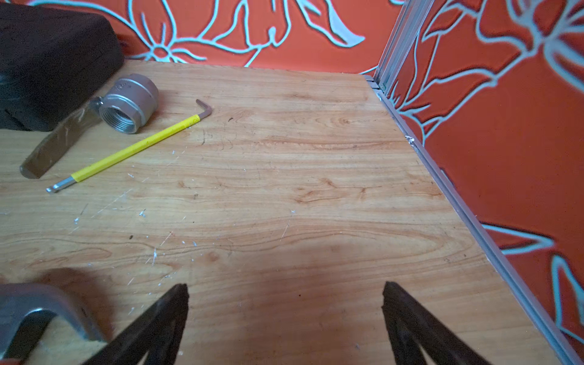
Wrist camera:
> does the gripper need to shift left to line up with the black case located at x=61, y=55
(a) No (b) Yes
(b) Yes
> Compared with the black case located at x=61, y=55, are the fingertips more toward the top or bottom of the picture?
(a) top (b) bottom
(b) bottom
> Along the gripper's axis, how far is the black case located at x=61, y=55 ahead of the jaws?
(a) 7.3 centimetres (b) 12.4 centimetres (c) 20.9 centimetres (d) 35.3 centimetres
(c) 20.9 centimetres
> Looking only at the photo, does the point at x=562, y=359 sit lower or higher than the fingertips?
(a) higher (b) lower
(b) lower
